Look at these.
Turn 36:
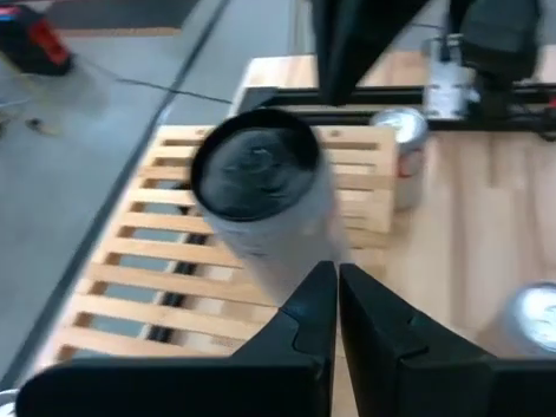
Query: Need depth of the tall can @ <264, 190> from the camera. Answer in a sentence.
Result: The tall can @ <264, 190> lies at roughly 14.1 centimeters from the camera.
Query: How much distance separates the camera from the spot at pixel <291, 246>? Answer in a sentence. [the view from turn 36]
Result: The z-distance from the camera to the spot at pixel <291, 246> is 14.8 centimeters.
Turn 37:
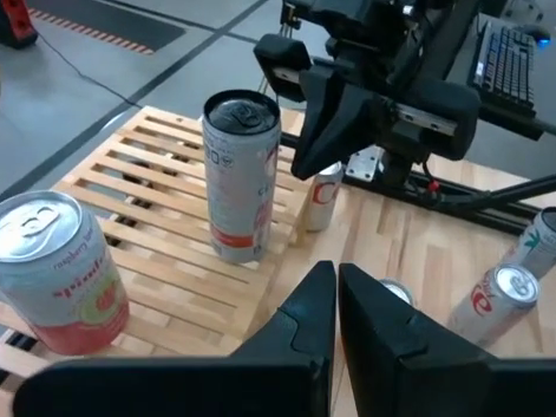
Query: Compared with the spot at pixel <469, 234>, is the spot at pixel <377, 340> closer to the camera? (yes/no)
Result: yes
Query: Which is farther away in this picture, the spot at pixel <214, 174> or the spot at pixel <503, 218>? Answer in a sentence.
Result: Between the spot at pixel <214, 174> and the spot at pixel <503, 218>, the object deeper in the scene is the spot at pixel <503, 218>.
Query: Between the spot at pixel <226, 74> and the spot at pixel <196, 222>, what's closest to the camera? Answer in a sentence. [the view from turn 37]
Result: When the spot at pixel <226, 74> and the spot at pixel <196, 222> are compared by distance to the camera, the closer is the spot at pixel <196, 222>.
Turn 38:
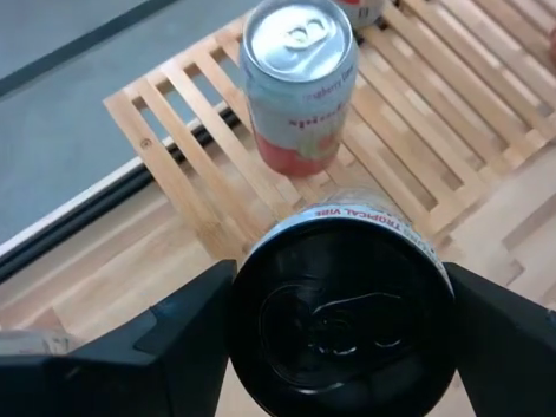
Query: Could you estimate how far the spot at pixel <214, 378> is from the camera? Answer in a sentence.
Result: The spot at pixel <214, 378> has a depth from the camera of 8.4 centimeters.
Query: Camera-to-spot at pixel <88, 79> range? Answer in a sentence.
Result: The camera sees the spot at pixel <88, 79> at a depth of 152.0 centimeters.
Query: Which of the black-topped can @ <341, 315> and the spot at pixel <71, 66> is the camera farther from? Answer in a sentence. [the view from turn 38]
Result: Of the black-topped can @ <341, 315> and the spot at pixel <71, 66>, the one sitting further away is the spot at pixel <71, 66>.
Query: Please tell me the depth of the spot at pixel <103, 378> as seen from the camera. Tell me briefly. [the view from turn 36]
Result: The depth of the spot at pixel <103, 378> is 3.5 centimeters.
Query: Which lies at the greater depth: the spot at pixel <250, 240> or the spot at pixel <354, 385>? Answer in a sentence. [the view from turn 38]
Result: Between the spot at pixel <250, 240> and the spot at pixel <354, 385>, the greater distance from the camera belongs to the spot at pixel <250, 240>.
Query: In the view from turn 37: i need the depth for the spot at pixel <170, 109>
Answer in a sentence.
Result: The distance from the camera to the spot at pixel <170, 109> is 228.1 centimeters.
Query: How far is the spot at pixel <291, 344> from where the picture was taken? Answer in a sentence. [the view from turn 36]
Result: The camera depth at the spot at pixel <291, 344> is 6.1 centimeters.
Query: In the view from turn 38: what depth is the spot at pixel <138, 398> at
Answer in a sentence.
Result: Relative to the camera, the spot at pixel <138, 398> sits at a depth of 5.3 centimeters.
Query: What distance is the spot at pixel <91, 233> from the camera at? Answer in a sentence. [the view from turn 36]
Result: Measured from the camera, the spot at pixel <91, 233> is 178.8 centimeters away.
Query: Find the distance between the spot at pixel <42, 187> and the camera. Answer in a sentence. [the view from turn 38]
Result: Measured from the camera, the spot at pixel <42, 187> is 139.5 centimeters away.
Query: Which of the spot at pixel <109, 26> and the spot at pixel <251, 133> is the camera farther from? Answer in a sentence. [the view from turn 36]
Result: Given the spot at pixel <109, 26> and the spot at pixel <251, 133>, the farther one from the lens is the spot at pixel <109, 26>.
